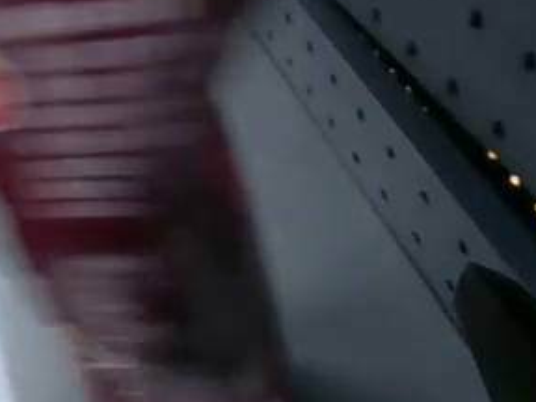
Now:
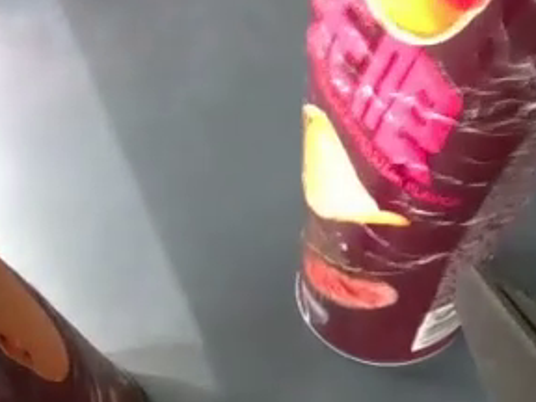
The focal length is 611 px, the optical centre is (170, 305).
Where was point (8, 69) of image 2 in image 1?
out of view
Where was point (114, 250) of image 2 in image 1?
out of view
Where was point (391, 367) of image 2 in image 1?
out of view
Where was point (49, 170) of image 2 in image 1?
out of view
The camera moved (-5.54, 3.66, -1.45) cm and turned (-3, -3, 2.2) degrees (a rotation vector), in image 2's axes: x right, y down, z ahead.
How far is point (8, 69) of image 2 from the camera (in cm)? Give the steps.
Match in image 1: out of view, so can't triangulate
Depth by eye ≈ 37.8 cm
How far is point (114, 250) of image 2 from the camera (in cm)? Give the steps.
Match in image 1: out of view, so can't triangulate
Depth by eye ≈ 29.8 cm
